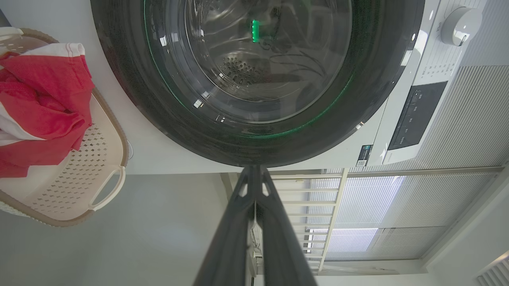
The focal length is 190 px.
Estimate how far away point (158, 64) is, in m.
0.316
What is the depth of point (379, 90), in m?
0.296
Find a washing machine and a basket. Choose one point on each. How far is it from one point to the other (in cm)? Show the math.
Washing machine: at (285, 84), depth: about 37.6 cm
Basket: at (52, 197), depth: about 34.2 cm
Difference in the image plane: about 48.7 cm
Depth difference = 37.6 - 34.2 = 3.4 cm
Straight-line distance = sqrt(difference in the image plane^2 + depth difference^2) = sqrt(48.7^2 + 3.4^2) = 48.8 cm
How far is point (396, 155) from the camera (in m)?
0.448
